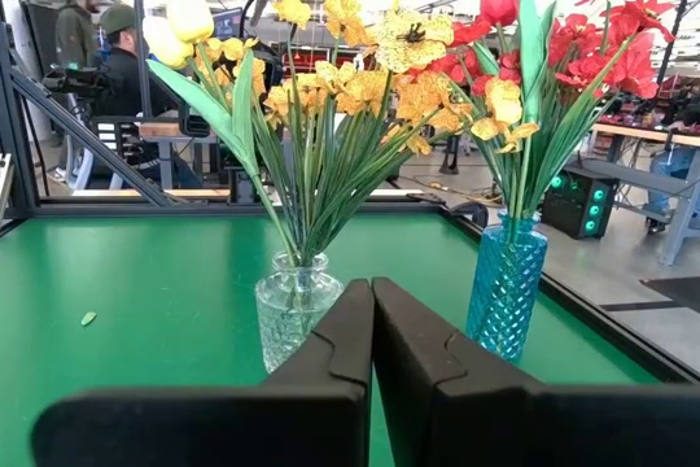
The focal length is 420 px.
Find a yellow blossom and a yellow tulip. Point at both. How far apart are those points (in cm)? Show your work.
Yellow blossom: pixel (412, 36), depth ≈ 19.8 cm
Yellow tulip: pixel (188, 31), depth ≈ 33.5 cm
Difference in the image plane ≈ 16.6 cm
Depth difference = 33.5 - 19.8 = 13.7 cm
Distance = √(difference in the image plane² + depth difference²) = √(16.6² + 13.7²) = 21.5 cm
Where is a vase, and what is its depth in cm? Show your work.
Position in the image: (297, 292)
Opposite edges: (260, 335), (324, 254)
Size in pixels = √((324 - 260)² + (335 - 254)²) = 103 px
Physical size ≈ 8.1 cm
Depth = focal length × physical size / size in pixels = 420 × 8.1 / 103 = 33.0 cm
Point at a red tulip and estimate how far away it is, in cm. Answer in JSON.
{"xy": [502, 18], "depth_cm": 33.9}
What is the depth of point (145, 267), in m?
0.534
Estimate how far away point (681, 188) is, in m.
2.854
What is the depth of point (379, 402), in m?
0.327
